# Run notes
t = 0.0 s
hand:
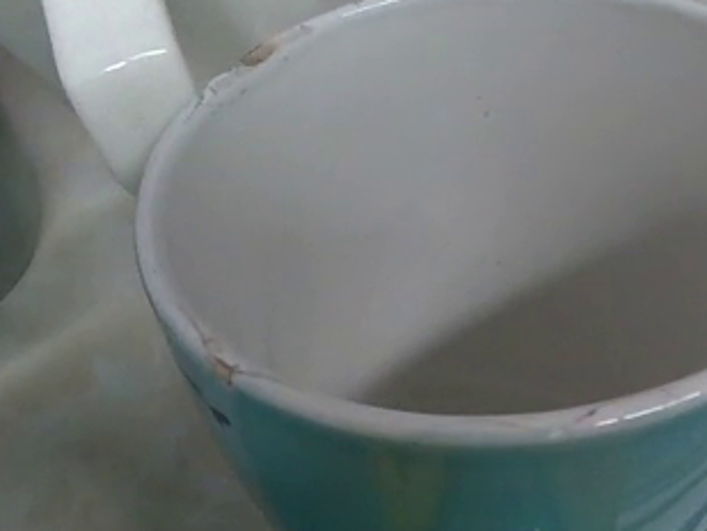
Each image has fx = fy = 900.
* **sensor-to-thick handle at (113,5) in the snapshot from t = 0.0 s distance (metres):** 0.120
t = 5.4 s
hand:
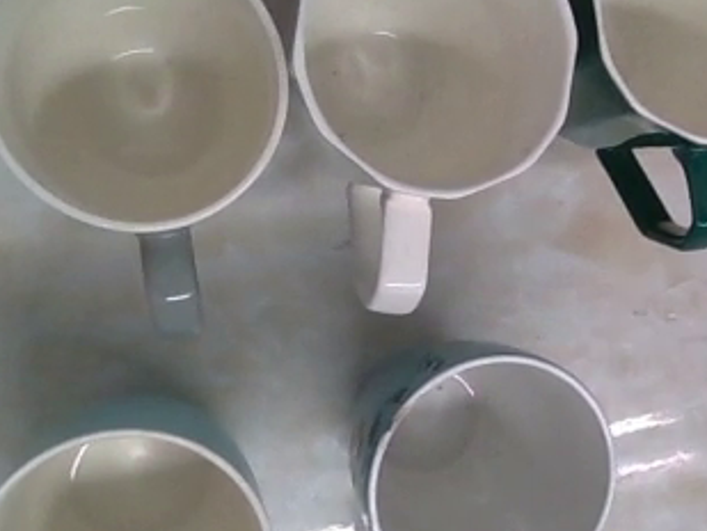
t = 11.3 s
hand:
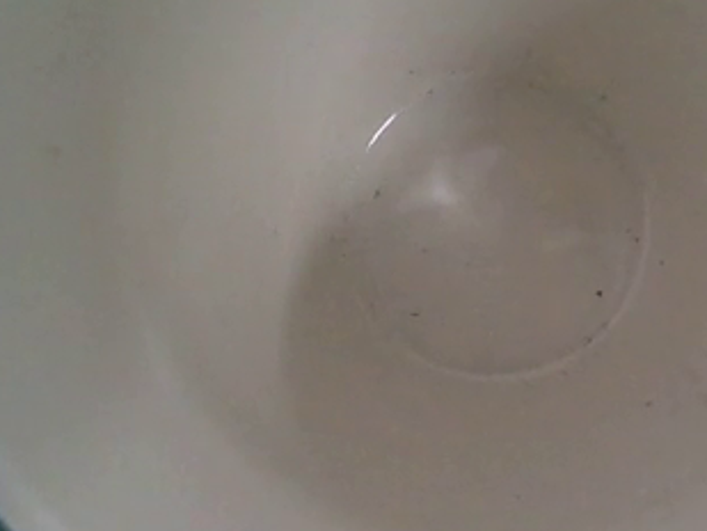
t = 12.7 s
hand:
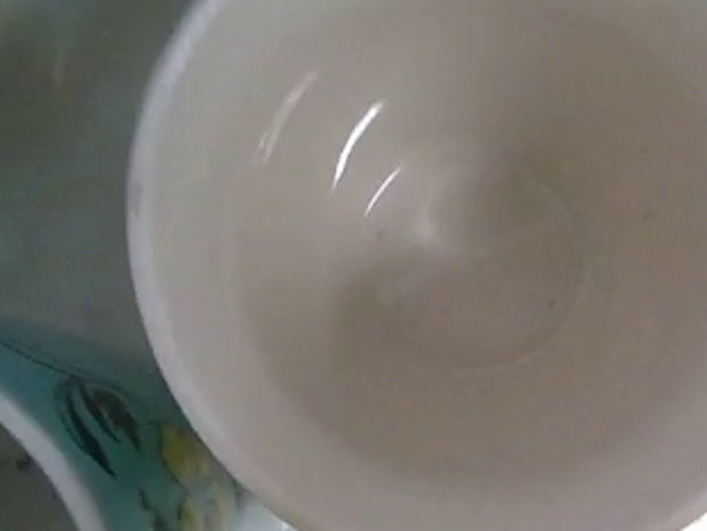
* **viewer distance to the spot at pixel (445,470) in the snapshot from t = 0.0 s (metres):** 0.077
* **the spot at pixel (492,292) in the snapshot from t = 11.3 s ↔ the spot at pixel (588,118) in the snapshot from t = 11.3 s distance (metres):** 0.030
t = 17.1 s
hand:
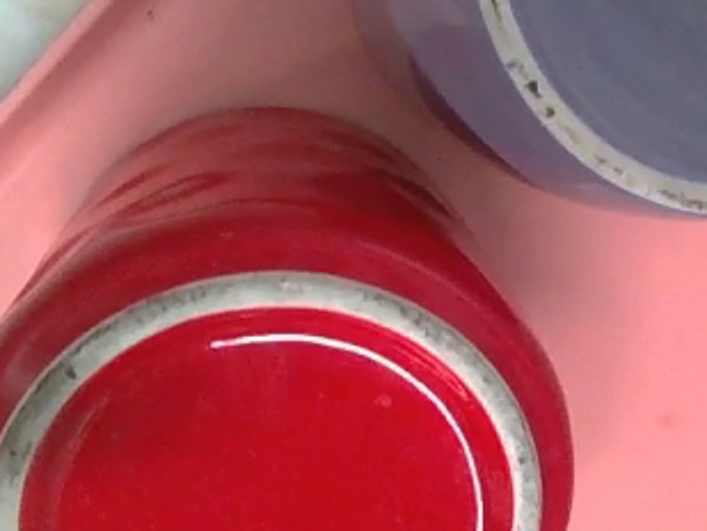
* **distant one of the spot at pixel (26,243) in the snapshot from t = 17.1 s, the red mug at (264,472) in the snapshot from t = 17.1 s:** spot at pixel (26,243) in the snapshot from t = 17.1 s
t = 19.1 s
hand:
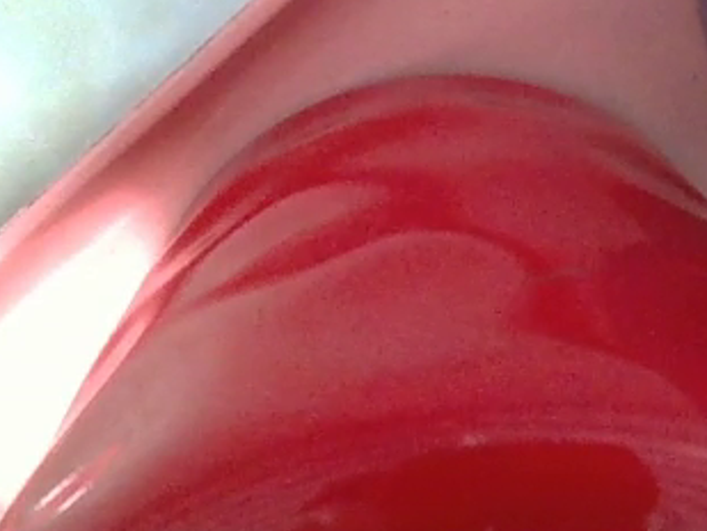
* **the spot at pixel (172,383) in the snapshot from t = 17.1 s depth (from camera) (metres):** 0.110
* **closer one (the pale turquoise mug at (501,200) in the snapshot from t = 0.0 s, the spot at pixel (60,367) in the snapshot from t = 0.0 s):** pale turquoise mug at (501,200) in the snapshot from t = 0.0 s
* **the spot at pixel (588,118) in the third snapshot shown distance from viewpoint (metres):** 0.134
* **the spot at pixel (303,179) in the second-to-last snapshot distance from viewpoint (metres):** 0.126
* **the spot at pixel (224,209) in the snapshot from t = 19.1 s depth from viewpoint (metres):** 0.107
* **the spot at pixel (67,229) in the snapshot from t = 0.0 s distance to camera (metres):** 0.228
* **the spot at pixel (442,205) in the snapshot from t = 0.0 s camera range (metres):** 0.144
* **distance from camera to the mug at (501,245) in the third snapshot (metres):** 0.136
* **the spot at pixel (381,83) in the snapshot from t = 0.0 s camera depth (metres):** 0.132
